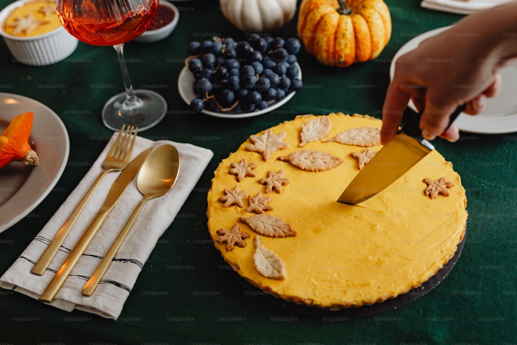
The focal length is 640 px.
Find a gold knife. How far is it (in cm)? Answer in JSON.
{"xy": [94, 225], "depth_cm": 63.0}
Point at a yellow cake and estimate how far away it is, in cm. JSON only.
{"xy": [329, 227], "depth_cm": 60.7}
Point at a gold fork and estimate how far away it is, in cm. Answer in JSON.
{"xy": [108, 166], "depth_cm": 69.0}
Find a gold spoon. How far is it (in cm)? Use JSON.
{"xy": [150, 189], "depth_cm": 66.5}
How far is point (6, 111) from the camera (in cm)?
73.2
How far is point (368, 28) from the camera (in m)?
0.78
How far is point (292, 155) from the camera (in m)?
0.67
